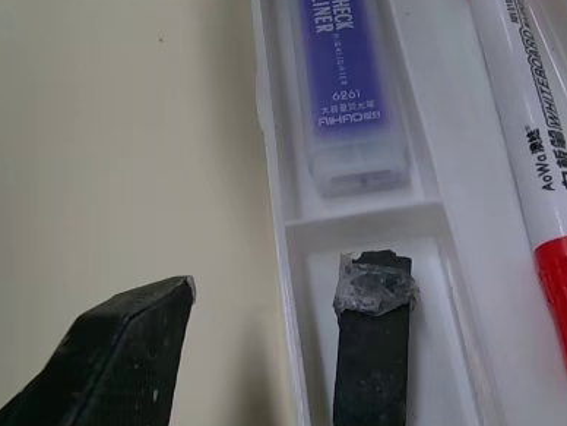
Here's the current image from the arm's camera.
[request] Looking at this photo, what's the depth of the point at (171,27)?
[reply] 7.4 in
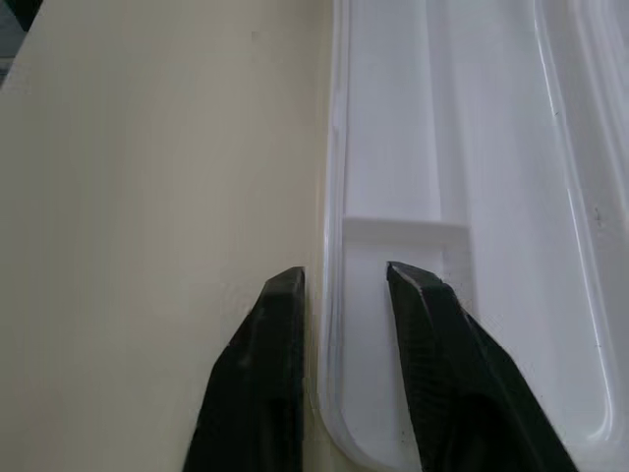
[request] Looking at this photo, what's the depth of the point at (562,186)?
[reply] 5.0 in
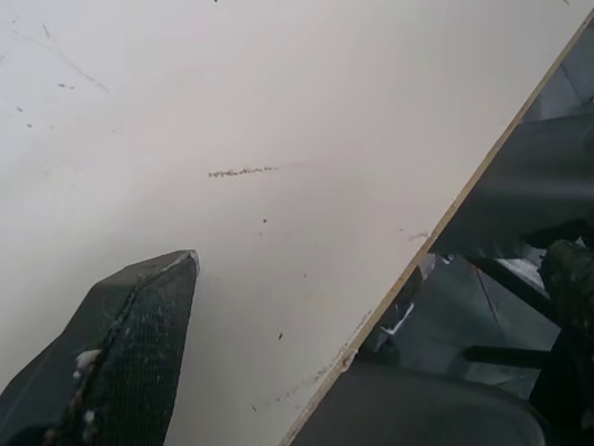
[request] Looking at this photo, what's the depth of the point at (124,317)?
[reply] 2.8 in
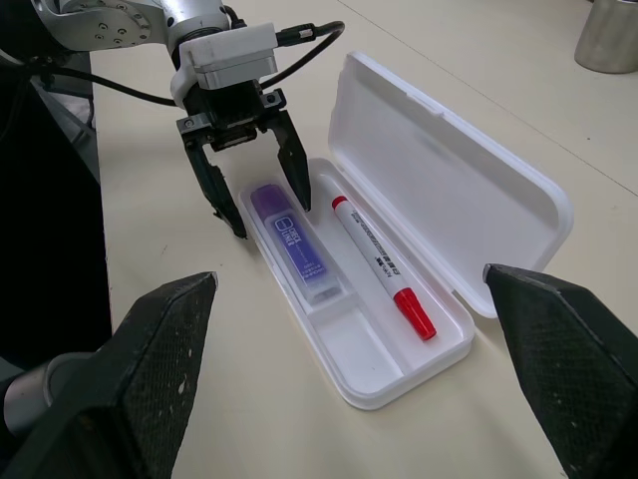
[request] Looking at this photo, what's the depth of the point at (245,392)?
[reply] 9.0 in
